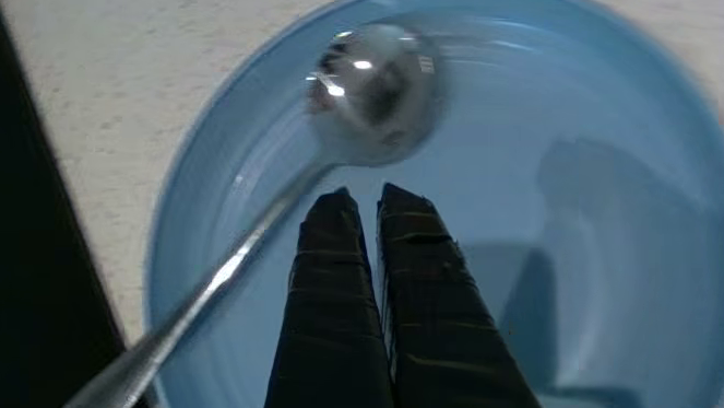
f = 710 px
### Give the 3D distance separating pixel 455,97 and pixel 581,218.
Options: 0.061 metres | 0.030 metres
0.061 metres

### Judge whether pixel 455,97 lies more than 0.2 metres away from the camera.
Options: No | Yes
Yes

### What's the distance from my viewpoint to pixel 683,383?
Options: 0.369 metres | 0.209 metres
0.209 metres

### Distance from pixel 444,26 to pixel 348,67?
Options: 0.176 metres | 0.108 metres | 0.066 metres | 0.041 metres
0.041 metres

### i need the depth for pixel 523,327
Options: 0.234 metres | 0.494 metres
0.234 metres

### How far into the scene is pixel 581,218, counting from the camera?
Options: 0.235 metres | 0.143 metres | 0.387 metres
0.235 metres

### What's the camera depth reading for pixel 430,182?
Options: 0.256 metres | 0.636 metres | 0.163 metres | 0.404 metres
0.256 metres

